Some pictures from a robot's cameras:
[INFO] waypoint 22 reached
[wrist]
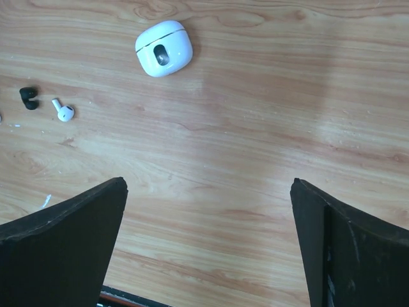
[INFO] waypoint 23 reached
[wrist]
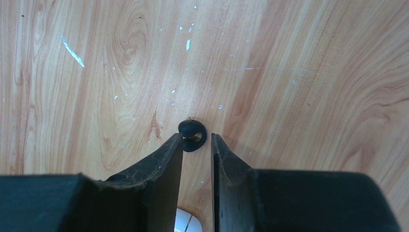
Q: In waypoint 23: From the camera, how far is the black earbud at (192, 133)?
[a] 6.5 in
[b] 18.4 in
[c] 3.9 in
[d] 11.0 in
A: [a] 6.5 in
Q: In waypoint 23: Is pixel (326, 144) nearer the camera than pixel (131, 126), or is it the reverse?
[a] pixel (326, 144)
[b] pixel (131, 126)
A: [a] pixel (326, 144)
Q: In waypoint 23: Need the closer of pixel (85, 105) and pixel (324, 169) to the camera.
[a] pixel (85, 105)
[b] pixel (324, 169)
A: [b] pixel (324, 169)
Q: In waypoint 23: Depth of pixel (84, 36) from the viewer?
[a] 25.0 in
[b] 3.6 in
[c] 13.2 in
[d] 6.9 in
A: [d] 6.9 in
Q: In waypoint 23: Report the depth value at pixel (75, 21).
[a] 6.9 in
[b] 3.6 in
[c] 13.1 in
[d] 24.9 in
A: [a] 6.9 in
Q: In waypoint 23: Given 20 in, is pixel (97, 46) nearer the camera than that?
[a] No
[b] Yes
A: [b] Yes
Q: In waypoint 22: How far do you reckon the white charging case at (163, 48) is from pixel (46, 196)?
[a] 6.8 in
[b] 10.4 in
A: [b] 10.4 in
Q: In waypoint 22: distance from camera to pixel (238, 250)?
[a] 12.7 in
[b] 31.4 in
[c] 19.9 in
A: [a] 12.7 in
